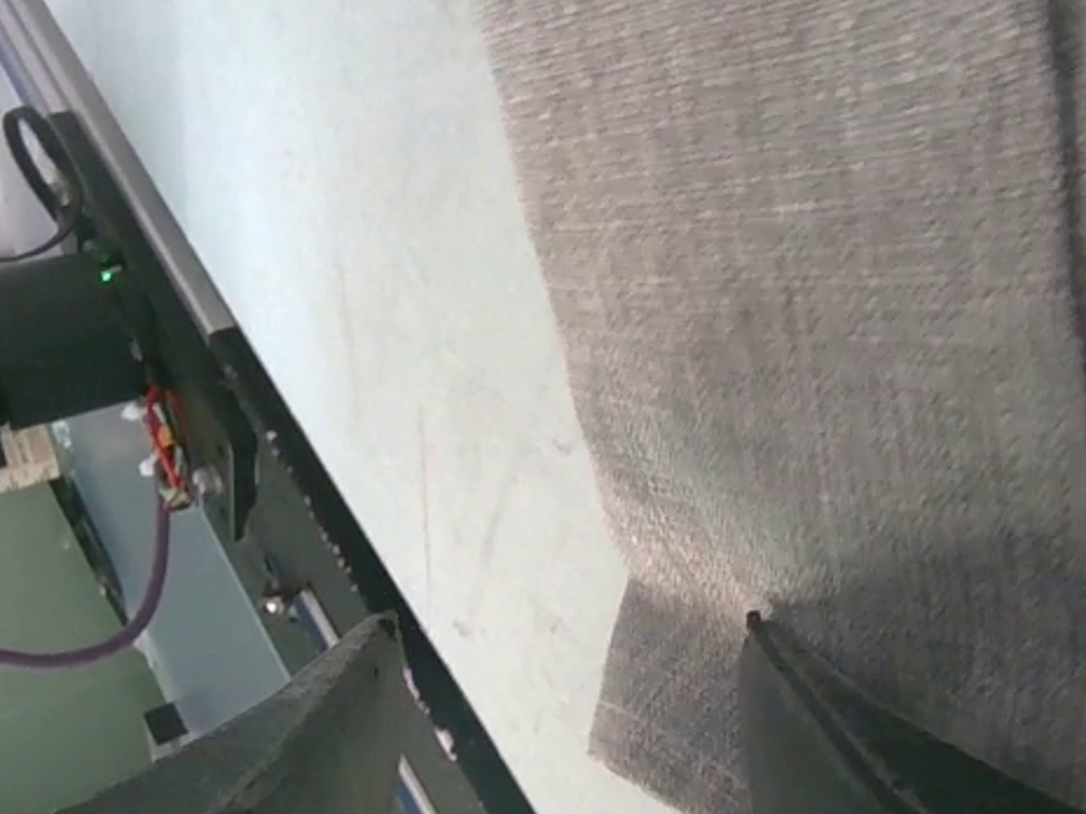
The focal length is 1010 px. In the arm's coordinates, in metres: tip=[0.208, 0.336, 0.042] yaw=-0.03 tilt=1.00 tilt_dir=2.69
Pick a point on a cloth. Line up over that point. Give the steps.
Cloth: pixel (1052, 246)
Going straight down, the gripper lands at: (714, 570)
Offset right in the image: about 0.044 m
Offset up in the image: about 0.062 m
Image right, in the arm's axes = (cos(yaw), sin(yaw)) = (cos(-0.03), sin(-0.03)) = (1.000, -0.030)
Image up, in the arm's axes = (-sin(yaw), cos(yaw)) = (0.030, 1.000)
Move = offset right * image right + offset up * image up = 0.044 * (1.000, -0.030) + 0.062 * (0.030, 1.000) = (0.046, 0.061) m
Target = tip + move = (0.208, 0.336) + (0.046, 0.061) = (0.254, 0.397) m
Length of the move = sqrt(0.046^2 + 0.061^2) = 0.076 m
Lined up before moving (within 0.02 m)? 0.076 >= 0.02, so no
